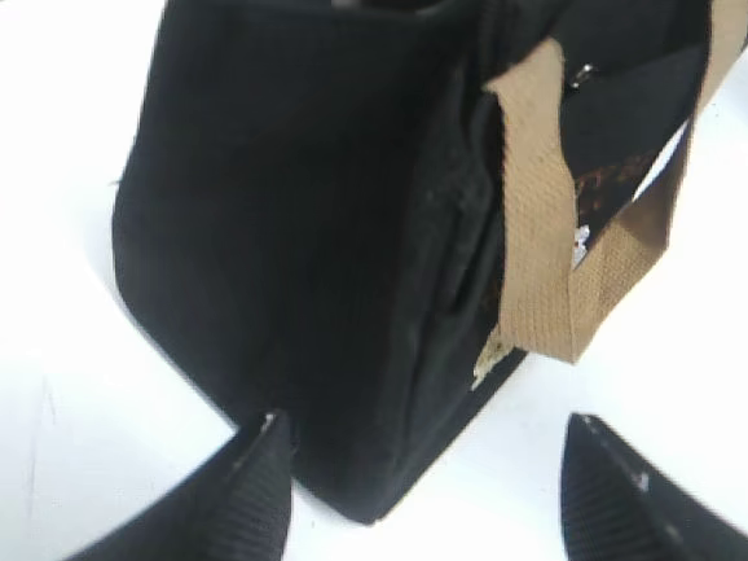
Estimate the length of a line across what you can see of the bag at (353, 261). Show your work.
True size ≈ 23.9 cm
Opposite edges: (115, 261), (652, 261)
Size in the image = 652 - 115 = 537 px
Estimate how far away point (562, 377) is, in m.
0.323
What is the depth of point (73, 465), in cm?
25.7
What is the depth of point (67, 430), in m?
0.263
